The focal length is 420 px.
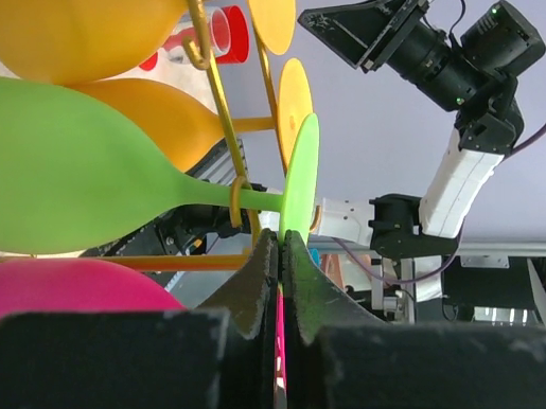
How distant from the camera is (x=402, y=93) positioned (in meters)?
0.87

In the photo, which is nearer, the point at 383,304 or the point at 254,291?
the point at 254,291

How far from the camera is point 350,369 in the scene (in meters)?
0.03

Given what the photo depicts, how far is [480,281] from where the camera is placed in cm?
106.8

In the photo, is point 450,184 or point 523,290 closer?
point 450,184

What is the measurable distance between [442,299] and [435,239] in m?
0.53

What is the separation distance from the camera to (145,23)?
0.23 metres

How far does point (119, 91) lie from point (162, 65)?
481 millimetres

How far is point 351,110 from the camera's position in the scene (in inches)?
36.02

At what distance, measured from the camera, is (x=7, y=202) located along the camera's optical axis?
0.447 feet

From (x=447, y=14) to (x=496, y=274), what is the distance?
0.67m

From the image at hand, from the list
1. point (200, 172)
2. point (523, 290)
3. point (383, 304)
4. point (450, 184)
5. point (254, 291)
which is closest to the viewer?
point (254, 291)

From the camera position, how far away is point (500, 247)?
945 mm

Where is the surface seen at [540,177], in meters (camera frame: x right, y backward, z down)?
(0.570, -0.864, -0.057)

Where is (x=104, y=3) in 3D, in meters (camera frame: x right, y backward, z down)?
(-0.091, -0.220, -0.109)

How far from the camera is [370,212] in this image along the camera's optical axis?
0.68 m

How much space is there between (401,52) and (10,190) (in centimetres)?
40.6

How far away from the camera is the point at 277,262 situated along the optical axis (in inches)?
4.54

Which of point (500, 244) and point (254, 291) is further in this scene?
point (500, 244)

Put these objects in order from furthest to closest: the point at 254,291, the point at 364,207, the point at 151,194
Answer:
the point at 364,207 > the point at 151,194 > the point at 254,291

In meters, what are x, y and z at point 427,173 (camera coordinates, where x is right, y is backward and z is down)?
(0.355, -0.941, -0.072)

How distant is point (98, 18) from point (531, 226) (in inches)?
38.71

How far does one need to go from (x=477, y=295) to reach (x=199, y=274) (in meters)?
0.72
